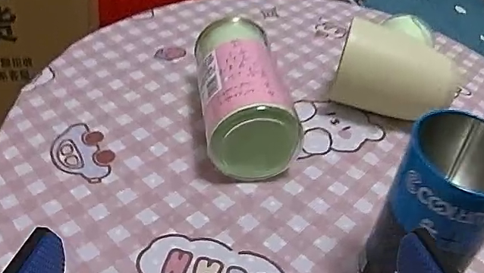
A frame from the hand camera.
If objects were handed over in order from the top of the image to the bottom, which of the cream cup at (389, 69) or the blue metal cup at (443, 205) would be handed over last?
the blue metal cup
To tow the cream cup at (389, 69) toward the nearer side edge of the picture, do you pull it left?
no
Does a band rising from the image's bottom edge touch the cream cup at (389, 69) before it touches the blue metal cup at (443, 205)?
no
